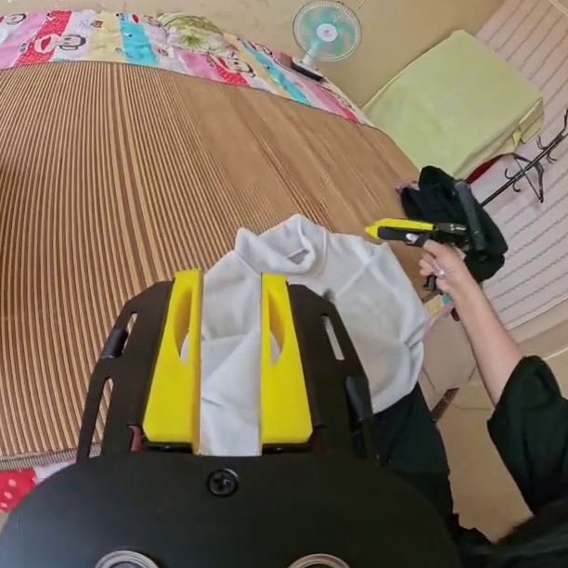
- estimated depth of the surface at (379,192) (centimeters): 81
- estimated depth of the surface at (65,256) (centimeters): 24
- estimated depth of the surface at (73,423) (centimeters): 18
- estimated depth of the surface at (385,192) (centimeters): 84
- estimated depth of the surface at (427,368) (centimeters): 172
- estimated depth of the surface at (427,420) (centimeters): 48
